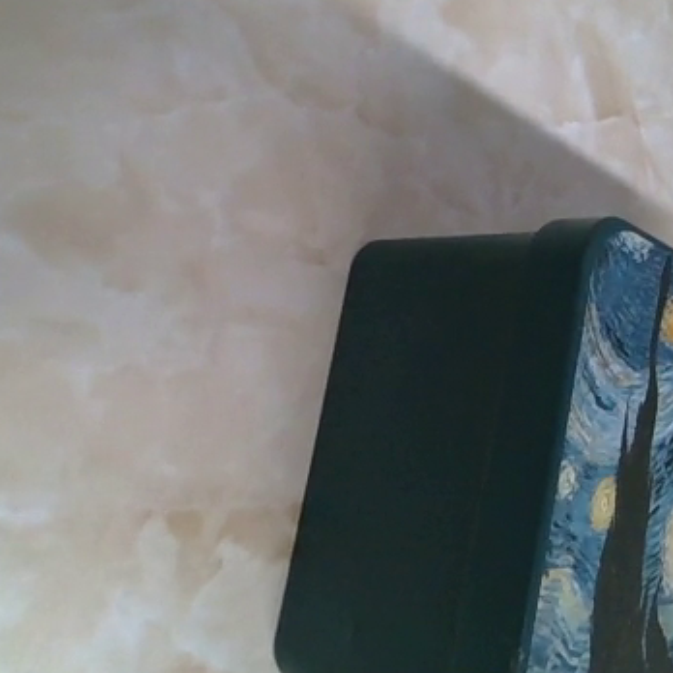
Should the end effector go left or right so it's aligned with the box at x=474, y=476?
right

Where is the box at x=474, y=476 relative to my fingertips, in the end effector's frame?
right by 3.5 cm, down by 3.5 cm and forward by 5.9 cm

